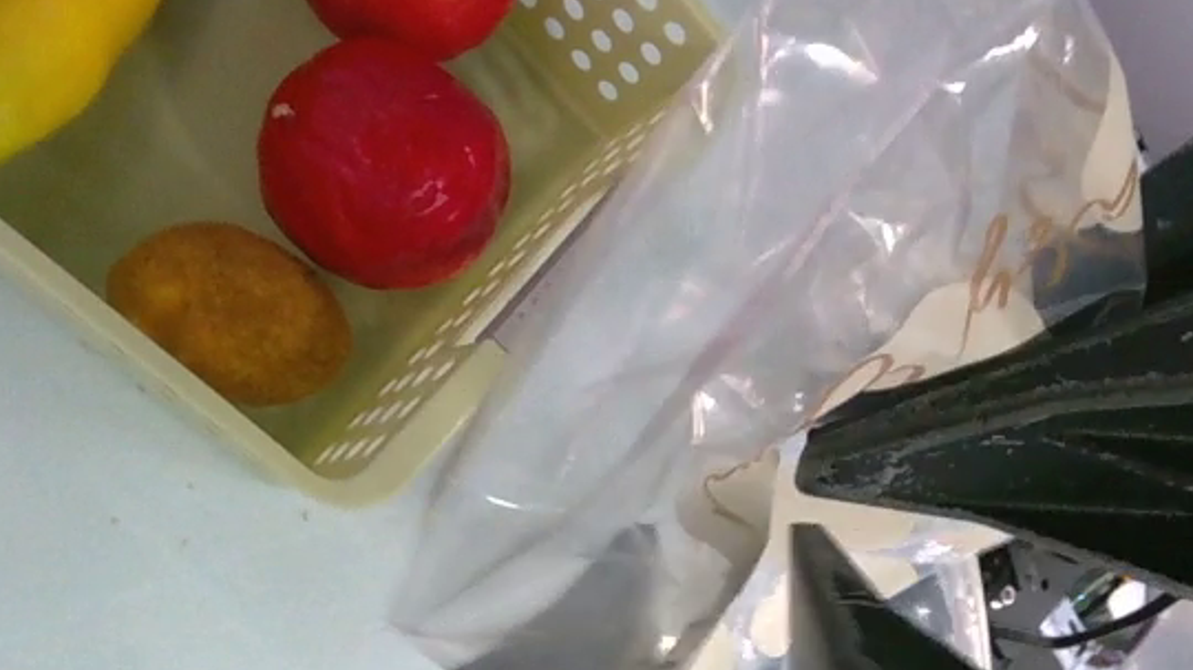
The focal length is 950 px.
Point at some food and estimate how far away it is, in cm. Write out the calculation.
Position in the image: (226, 301)
Edges: (149, 239), (330, 381)
Apparent size = √((330 - 149)² + (381 - 239)²) = 230 px
Actual size ≈ 5.9 cm
Depth = focal length × actual size / apparent size = 950 × 5.9 / 230 = 24.4 cm
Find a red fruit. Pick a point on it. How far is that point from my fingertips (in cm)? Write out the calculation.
Where the fingertips would meet: pixel (720, 548), depth ≈ 14.9 cm
Red fruit: pixel (383, 153), depth ≈ 26.7 cm
Forward = object depth - fingertip depth = 26.7 - 14.9 = 11.8 cm
Right of the fingertips ≈ -9.6 cm
Down from the fingertips ≈ -9.6 cm
Total distance = √(forward² + right² + down²) = √(11.8² + (-9.6)² + (-9.6)²) = 18.0 cm
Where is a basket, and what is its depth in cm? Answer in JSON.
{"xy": [604, 38], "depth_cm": 34.9}
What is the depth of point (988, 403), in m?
0.12
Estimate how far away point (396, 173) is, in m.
0.27
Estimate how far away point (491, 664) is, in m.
0.09
